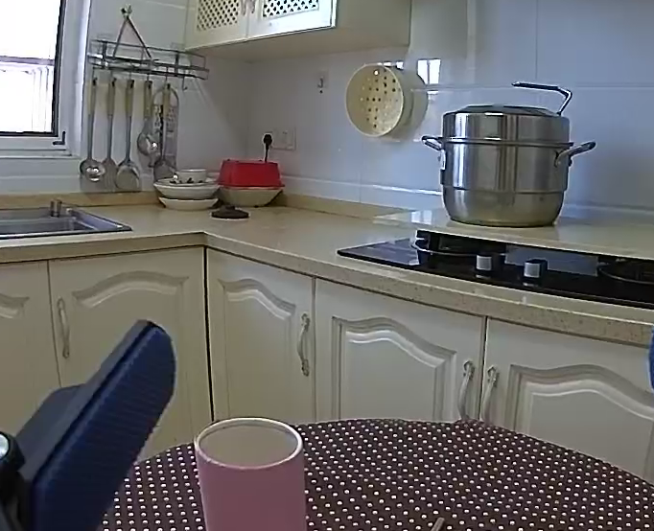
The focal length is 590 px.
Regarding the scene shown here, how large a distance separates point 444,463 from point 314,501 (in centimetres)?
15.1

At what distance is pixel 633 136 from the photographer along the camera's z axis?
1249 millimetres

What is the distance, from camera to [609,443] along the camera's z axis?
84.0cm

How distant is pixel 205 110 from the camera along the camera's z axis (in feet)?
6.84

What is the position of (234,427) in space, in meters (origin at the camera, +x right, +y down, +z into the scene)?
(-0.077, 0.133, 0.466)

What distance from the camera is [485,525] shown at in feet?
1.59

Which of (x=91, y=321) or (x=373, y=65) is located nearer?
(x=91, y=321)

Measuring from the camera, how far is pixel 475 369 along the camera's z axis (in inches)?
39.26

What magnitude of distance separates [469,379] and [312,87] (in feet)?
4.27

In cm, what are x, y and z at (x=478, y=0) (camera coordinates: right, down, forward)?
(41.3, -73.1, 148.3)

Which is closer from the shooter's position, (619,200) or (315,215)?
(619,200)

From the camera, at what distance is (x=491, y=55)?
4.875ft

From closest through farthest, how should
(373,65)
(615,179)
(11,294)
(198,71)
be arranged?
1. (11,294)
2. (615,179)
3. (373,65)
4. (198,71)

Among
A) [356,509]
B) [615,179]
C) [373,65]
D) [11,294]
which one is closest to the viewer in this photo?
[356,509]

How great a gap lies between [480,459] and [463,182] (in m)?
0.71

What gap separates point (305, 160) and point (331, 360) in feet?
3.25

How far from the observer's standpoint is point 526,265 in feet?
3.32

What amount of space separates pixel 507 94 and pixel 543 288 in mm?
719

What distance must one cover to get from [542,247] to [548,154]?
22.5cm

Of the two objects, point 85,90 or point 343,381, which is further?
point 85,90

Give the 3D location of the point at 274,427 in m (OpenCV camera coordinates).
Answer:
(-0.045, 0.133, 0.470)

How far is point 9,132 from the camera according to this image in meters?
1.68

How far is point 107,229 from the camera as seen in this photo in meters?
1.45
